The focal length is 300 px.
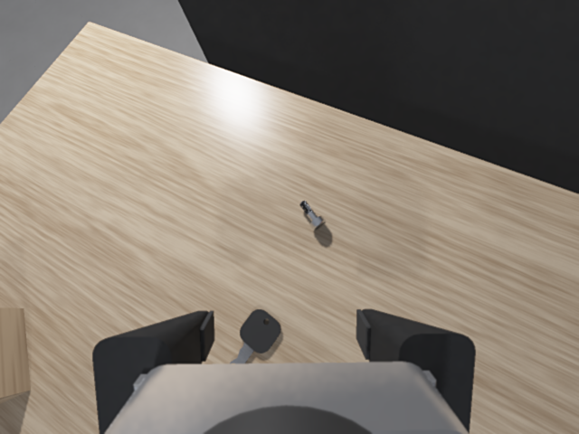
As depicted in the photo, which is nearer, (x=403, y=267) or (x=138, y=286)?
(x=403, y=267)

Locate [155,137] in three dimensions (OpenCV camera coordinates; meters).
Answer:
(-0.118, -0.070, 0.264)

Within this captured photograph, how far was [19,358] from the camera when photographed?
211 mm

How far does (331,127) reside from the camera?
0.244m

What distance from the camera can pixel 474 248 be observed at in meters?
0.201

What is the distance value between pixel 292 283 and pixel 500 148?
0.337 m

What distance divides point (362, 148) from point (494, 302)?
0.137m

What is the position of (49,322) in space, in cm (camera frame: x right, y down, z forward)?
(-17.9, 7.8, 22.3)

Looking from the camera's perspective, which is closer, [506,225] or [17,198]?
[506,225]

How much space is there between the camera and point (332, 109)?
249mm

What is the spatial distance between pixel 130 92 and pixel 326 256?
240 millimetres

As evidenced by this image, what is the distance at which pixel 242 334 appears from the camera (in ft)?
0.656

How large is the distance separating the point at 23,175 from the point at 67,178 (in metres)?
0.046

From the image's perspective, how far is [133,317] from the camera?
0.216 m

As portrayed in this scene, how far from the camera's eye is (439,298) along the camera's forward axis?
7.64 inches

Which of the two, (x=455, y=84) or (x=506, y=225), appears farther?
(x=455, y=84)

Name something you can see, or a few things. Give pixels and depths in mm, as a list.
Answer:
- bolt (312, 216): 214 mm
- key (257, 334): 199 mm

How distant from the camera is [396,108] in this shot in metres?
0.401
